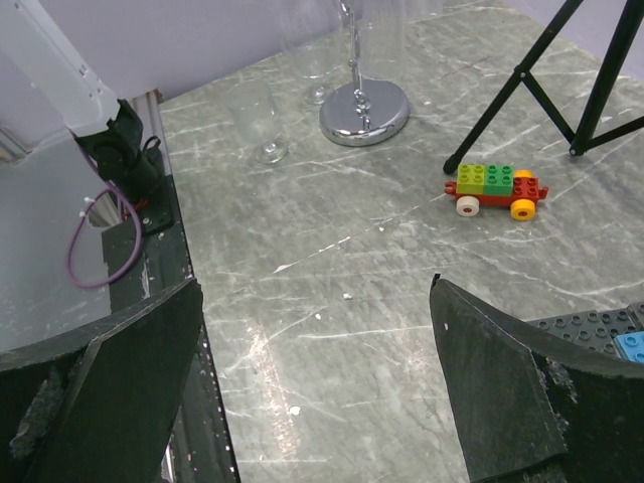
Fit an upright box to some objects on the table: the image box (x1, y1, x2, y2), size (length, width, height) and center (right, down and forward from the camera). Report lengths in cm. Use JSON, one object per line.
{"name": "toy brick car", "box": [445, 165, 548, 220], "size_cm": [11.3, 5.7, 5.0], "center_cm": [21.4, -5.8, 48.2]}

